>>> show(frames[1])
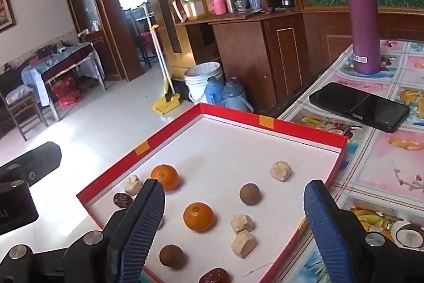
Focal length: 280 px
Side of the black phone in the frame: right.
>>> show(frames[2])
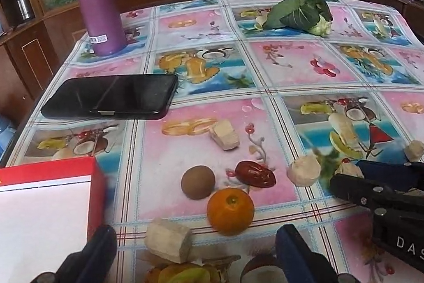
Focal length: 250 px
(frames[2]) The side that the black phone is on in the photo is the left.
